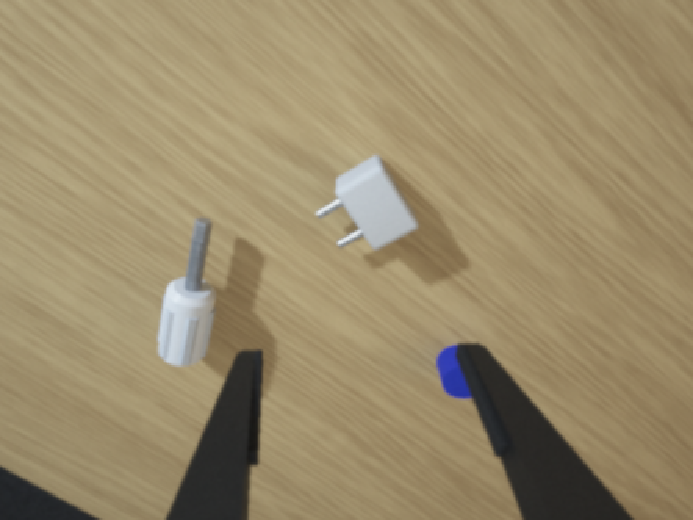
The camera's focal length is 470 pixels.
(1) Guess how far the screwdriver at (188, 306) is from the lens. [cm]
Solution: 23.2 centimetres
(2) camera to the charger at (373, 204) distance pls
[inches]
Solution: 8.4 inches
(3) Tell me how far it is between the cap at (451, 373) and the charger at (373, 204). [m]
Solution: 0.110 metres
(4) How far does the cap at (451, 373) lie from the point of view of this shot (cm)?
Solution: 26.5 centimetres
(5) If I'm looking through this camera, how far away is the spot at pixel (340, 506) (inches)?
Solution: 13.7 inches
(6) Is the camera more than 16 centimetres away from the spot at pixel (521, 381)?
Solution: yes
